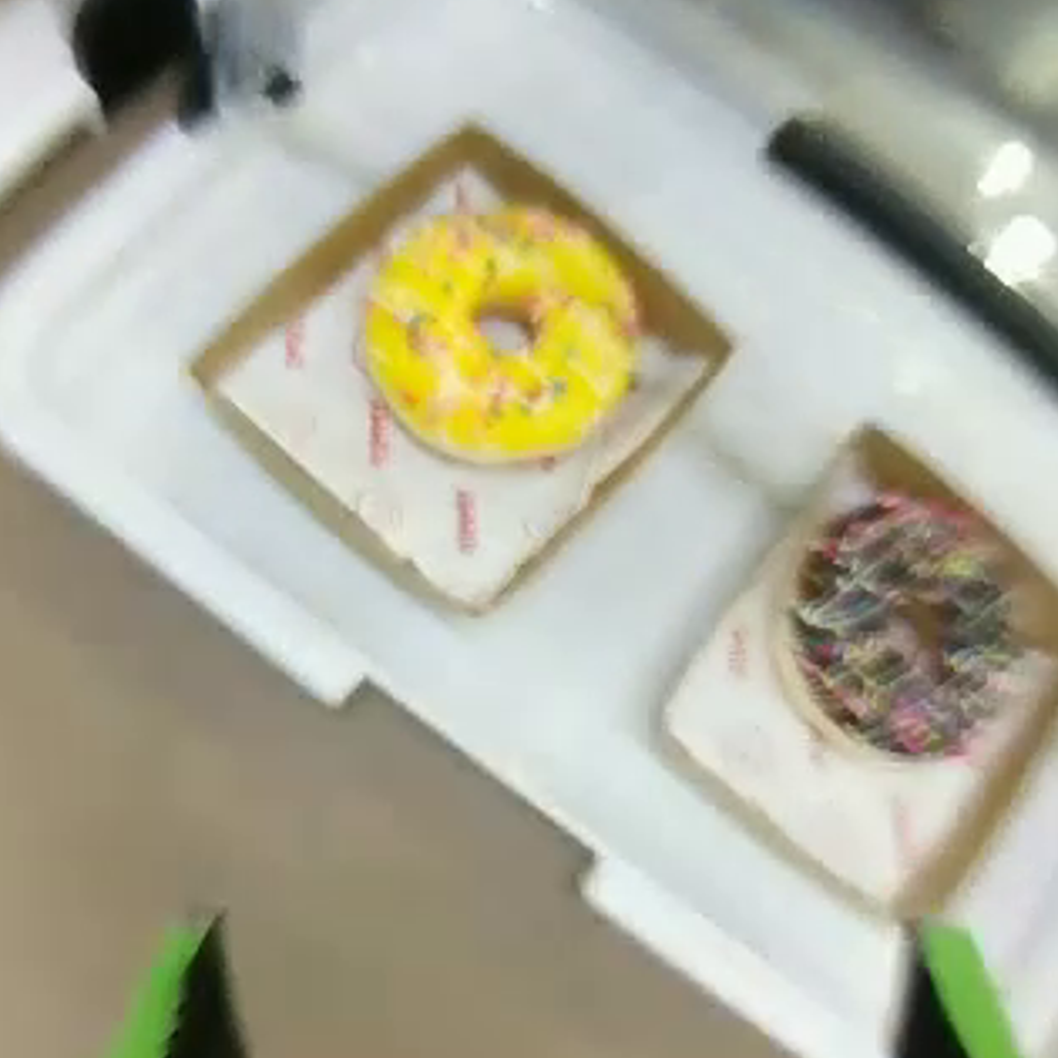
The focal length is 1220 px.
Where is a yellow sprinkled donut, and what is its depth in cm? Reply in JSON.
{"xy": [481, 404], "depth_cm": 39.7}
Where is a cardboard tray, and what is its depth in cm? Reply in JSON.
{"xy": [676, 320], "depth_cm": 42.5}
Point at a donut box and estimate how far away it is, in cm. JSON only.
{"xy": [878, 824], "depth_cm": 42.6}
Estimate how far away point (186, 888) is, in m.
0.390
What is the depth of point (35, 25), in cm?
41.6
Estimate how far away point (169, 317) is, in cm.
41.3
